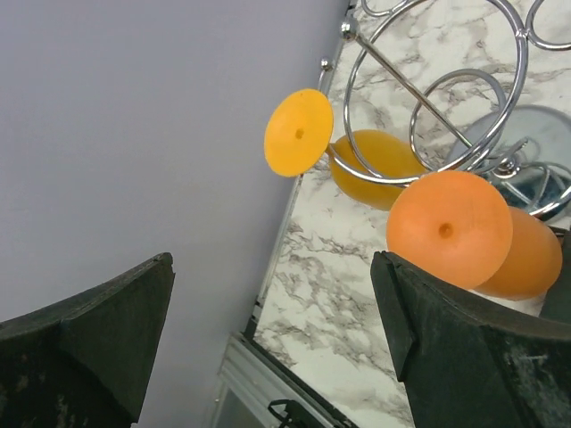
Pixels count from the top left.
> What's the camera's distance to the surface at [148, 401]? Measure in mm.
622 millimeters
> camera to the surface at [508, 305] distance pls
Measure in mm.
386 millimeters
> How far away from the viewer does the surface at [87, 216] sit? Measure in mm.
482 millimeters
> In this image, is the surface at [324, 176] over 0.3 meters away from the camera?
yes
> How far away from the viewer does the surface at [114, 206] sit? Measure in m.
0.502 meters
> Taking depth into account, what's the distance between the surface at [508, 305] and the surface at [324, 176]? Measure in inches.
13.4 inches
